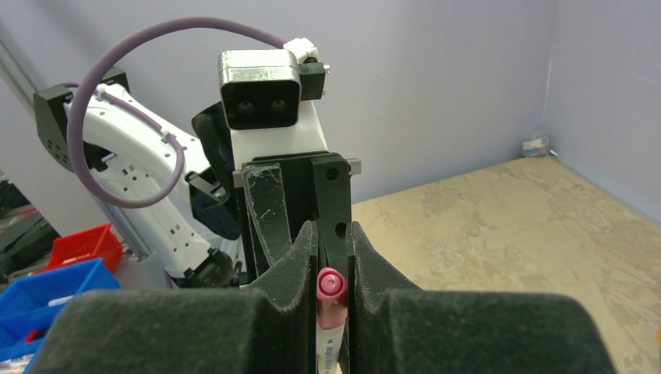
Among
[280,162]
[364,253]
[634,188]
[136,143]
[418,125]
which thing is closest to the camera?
[364,253]

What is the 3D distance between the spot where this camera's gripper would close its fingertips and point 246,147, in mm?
86

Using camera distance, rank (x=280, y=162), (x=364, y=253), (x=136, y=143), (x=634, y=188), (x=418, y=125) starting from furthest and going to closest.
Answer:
(x=418, y=125) > (x=634, y=188) > (x=136, y=143) > (x=280, y=162) > (x=364, y=253)

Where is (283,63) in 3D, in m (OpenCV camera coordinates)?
(-0.028, -0.067, 0.176)

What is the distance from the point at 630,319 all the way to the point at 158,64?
87.4 centimetres

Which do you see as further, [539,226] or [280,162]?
[539,226]

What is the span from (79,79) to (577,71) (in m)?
0.988

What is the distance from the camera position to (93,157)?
0.414 m

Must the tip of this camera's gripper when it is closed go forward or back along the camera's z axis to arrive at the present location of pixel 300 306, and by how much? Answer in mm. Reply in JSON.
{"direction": "back", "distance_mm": 107}

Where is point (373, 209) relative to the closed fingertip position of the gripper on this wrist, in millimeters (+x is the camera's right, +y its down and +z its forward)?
(88, 25, 634)

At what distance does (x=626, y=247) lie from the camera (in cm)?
53.7

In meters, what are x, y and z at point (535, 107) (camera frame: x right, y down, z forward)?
(0.474, -0.200, 0.797)

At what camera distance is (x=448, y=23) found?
67.9 centimetres

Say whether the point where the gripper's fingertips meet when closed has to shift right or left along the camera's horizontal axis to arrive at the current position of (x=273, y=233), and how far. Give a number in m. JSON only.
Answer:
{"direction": "left", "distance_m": 0.032}

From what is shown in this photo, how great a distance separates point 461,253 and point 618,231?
262 mm

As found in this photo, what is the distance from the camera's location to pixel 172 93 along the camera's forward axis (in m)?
0.679

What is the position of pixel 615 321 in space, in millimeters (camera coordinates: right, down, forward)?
(375, 175, 446)

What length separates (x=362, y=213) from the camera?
0.783 metres

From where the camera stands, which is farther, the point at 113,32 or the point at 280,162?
the point at 113,32

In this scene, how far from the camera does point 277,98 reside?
0.182 metres

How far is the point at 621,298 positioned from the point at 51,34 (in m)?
1.026

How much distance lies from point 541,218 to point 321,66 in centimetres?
60.6

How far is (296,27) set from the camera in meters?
0.646

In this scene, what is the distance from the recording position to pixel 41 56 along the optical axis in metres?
0.616

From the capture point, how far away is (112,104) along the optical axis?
370 mm

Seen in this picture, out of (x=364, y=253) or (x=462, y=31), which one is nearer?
(x=364, y=253)

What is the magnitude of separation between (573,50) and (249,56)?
75.5cm
